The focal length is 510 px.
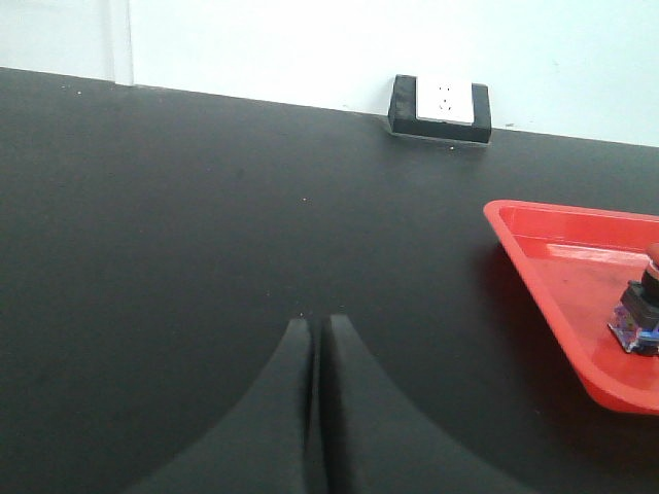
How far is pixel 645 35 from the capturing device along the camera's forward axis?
30.63 inches

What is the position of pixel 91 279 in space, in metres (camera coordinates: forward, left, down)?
(0.376, 0.166, 0.041)

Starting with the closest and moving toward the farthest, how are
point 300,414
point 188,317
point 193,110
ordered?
1. point 300,414
2. point 188,317
3. point 193,110

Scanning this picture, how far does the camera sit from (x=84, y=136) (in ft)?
2.019

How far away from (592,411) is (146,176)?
444mm

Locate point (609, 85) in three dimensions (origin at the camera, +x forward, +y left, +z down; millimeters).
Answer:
(816, -459, -218)

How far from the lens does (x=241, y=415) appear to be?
0.077 metres

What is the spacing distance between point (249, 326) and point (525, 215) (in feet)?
0.990

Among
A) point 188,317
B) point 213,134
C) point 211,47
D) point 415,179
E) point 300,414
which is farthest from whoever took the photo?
point 211,47

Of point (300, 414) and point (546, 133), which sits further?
point (546, 133)

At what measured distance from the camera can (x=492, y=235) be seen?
509 mm

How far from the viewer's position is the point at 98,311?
347 millimetres

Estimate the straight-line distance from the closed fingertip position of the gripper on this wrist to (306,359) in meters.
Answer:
0.025

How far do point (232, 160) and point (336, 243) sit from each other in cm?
20.8

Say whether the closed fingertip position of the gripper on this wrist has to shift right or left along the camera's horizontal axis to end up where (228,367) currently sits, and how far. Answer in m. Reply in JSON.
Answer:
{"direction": "left", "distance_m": 0.056}

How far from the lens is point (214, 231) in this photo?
455 mm

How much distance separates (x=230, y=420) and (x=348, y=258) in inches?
14.42

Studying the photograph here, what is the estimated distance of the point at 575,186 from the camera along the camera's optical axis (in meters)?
0.658

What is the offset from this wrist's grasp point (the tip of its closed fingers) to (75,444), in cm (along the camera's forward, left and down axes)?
(13.9, 12.2, 8.1)

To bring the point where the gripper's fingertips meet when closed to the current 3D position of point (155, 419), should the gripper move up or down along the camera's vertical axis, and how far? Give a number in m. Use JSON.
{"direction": "down", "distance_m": 0.076}

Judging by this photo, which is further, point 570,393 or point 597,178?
point 597,178

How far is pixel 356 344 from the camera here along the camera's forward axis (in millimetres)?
102

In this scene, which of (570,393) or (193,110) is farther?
(193,110)

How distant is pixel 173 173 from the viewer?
21.77 inches

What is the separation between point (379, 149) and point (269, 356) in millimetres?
431

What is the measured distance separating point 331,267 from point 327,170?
0.211m

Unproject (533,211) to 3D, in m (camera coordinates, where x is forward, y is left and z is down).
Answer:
(0.500, -0.210, -0.012)
